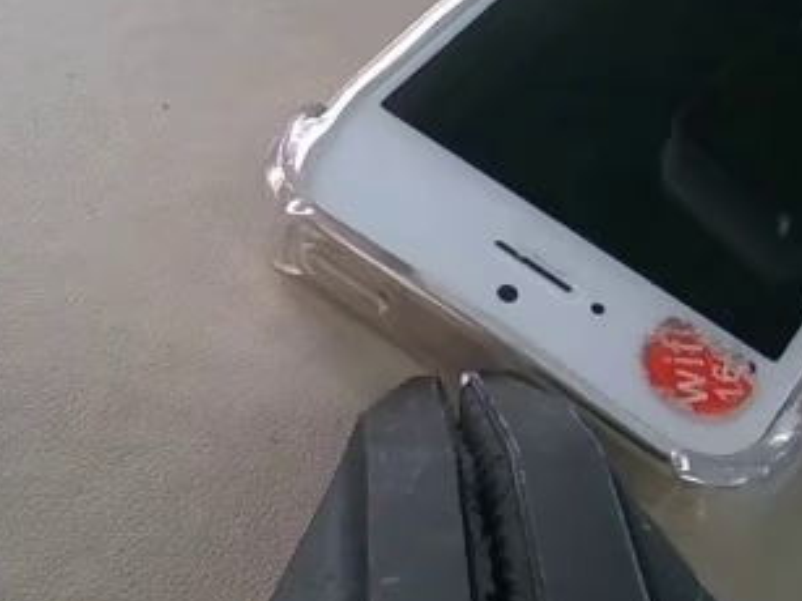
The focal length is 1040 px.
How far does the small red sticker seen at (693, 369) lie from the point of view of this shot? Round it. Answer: Its depth is about 10 cm.
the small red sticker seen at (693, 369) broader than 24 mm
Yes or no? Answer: no
